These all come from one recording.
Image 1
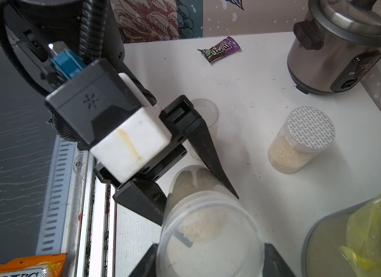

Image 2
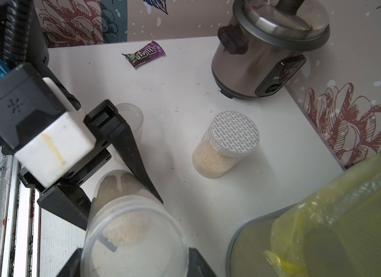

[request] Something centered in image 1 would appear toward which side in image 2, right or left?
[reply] left
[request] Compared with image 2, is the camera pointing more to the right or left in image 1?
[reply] left
